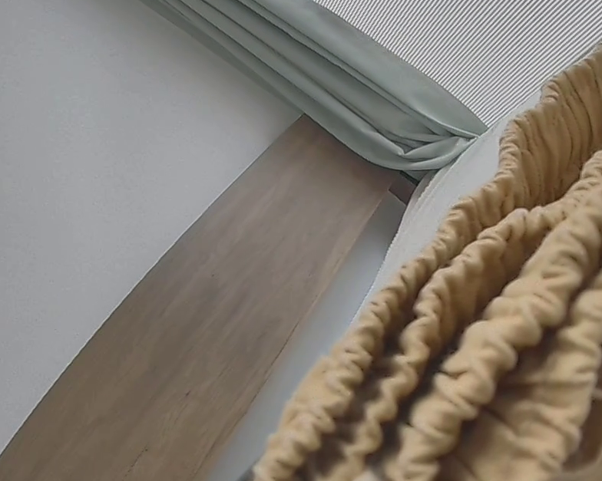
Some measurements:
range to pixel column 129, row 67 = 123.1 cm
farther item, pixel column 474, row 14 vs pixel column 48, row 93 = Pixel column 48, row 93
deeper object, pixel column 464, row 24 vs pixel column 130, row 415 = Pixel column 464, row 24
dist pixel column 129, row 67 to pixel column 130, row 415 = 105.6 cm
